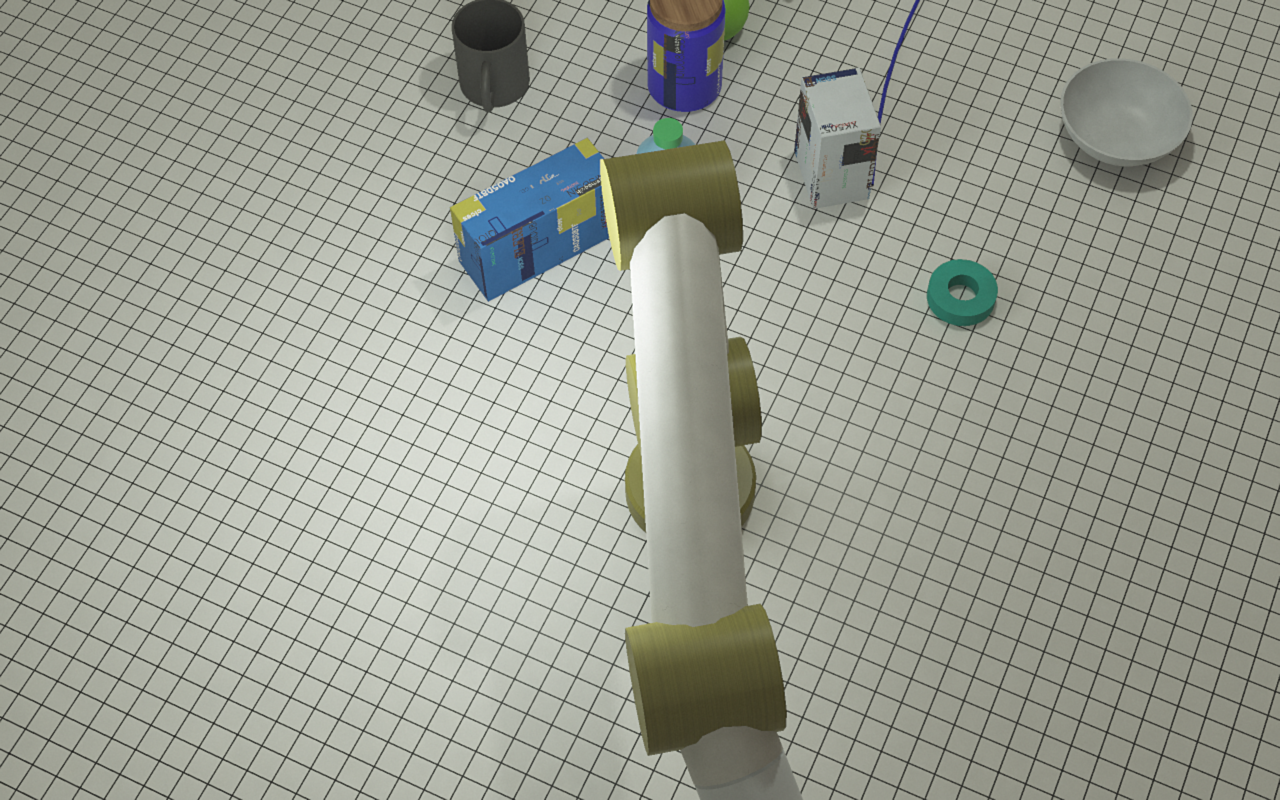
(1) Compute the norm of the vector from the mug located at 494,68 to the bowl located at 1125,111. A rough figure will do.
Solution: About 0.7 metres.
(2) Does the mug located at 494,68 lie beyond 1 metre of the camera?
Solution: Yes.
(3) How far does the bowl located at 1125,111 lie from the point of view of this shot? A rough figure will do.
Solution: About 2.0 metres.
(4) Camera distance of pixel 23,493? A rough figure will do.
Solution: About 1.8 metres.
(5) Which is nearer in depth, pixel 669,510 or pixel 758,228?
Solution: Pixel 669,510.
